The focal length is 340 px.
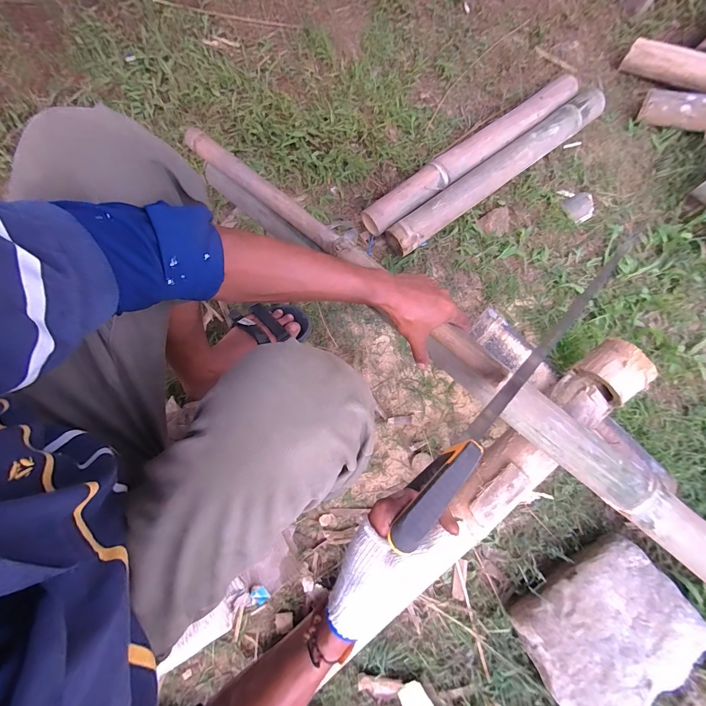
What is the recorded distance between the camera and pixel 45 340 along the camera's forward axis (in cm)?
22.1

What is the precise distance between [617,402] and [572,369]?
0.080 meters

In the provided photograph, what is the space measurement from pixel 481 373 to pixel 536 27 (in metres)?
1.081

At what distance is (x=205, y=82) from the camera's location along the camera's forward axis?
87.4cm

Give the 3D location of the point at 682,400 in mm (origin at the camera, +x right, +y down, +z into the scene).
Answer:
(680, 97, 705)

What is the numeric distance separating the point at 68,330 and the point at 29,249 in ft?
0.184

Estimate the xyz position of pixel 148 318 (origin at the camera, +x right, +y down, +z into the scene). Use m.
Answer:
(-0.231, -0.039, 0.387)

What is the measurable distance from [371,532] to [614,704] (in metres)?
0.527

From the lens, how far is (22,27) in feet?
2.974

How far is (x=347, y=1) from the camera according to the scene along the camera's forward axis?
946mm

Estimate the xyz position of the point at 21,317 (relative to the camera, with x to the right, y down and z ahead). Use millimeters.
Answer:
(-196, -21, 202)

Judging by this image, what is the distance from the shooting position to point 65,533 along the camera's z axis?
0.729ft

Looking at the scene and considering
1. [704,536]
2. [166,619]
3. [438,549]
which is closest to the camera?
[166,619]

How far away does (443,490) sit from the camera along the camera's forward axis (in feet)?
1.014

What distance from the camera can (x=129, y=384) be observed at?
383mm

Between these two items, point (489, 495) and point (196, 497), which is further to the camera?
point (489, 495)

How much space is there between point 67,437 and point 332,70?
100.8cm

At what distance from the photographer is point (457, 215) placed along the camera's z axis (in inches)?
30.61

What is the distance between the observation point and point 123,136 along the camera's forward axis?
305 millimetres

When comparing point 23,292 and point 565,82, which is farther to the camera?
point 565,82

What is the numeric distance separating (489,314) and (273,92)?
2.550 feet

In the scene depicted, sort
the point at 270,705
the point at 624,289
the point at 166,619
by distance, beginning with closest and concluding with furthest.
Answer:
the point at 166,619 < the point at 270,705 < the point at 624,289

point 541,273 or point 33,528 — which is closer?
point 33,528
